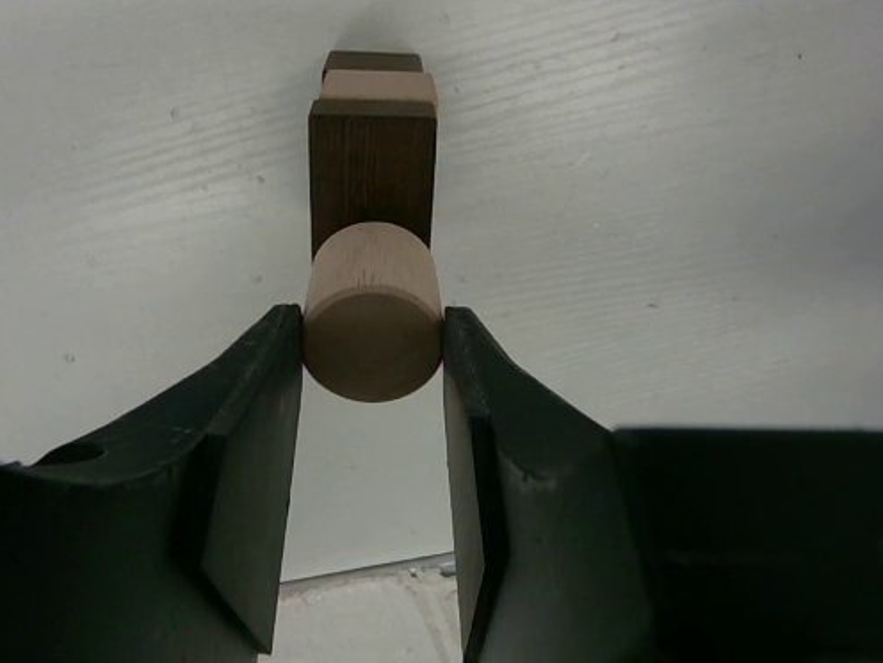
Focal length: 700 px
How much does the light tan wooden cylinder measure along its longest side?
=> At full length, the light tan wooden cylinder measures close to 39 millimetres.
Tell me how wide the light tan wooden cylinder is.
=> A grasp on the light tan wooden cylinder requires a jaw opening of about 27 millimetres.
